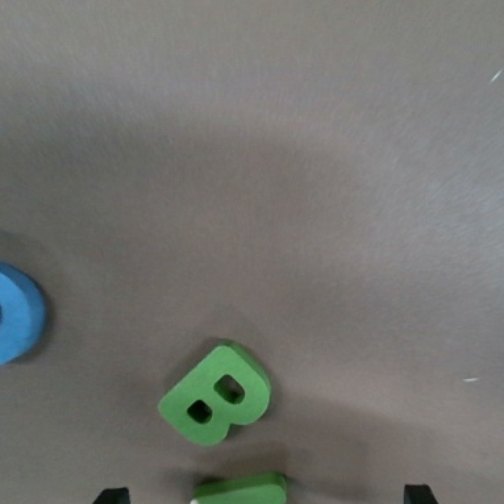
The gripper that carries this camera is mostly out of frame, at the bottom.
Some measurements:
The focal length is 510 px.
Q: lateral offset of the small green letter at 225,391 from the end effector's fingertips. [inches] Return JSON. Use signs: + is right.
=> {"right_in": -0.5}
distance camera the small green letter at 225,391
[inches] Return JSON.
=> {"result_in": 6.1}
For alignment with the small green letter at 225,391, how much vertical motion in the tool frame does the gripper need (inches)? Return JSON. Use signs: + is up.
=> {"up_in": 1.5}
